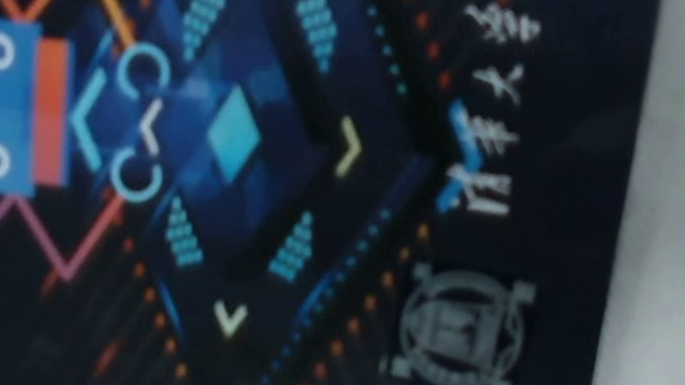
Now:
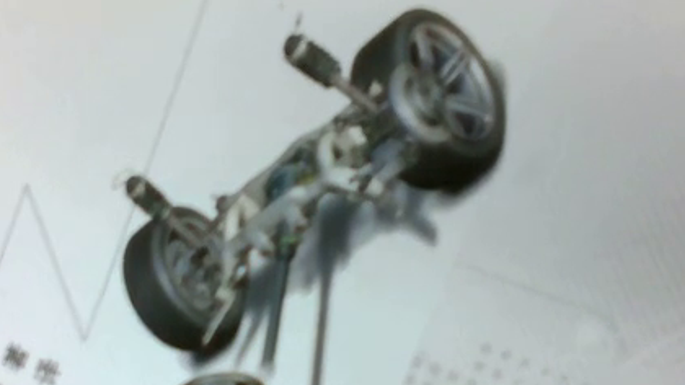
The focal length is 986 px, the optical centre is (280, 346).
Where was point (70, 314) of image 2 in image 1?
out of view
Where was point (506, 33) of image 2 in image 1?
out of view
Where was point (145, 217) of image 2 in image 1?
out of view
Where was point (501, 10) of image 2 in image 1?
out of view
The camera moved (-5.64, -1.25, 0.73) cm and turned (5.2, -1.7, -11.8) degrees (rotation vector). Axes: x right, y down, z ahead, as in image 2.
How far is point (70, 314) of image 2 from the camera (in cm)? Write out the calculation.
In image 1: out of view, so can't triangulate
Depth by eye ~ 15.8 cm
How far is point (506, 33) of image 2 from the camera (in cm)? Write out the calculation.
In image 1: out of view, so can't triangulate
Depth by eye ~ 14.0 cm
